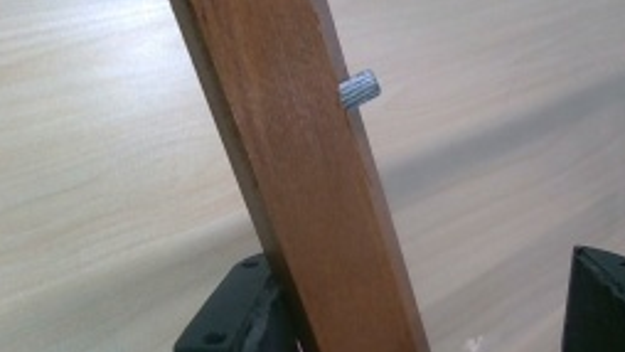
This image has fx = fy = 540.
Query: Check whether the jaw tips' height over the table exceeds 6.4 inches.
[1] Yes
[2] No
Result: 2
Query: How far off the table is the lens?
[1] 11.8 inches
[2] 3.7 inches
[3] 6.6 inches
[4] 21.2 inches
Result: 3
